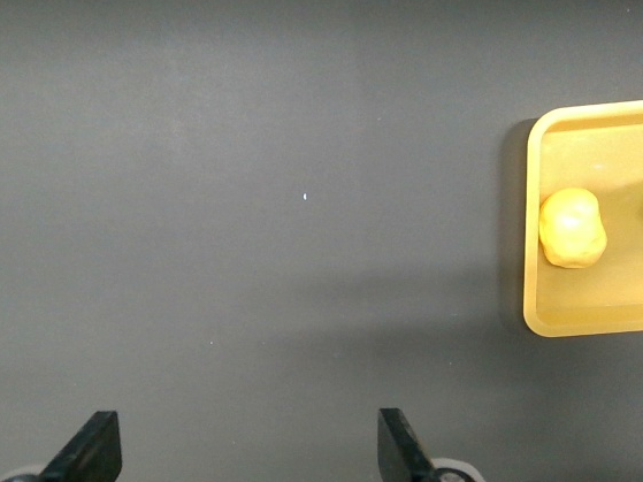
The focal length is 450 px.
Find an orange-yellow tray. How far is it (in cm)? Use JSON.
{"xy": [588, 147], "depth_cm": 51.3}
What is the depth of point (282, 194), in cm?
53.6
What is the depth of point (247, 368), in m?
0.586
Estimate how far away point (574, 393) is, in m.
0.583
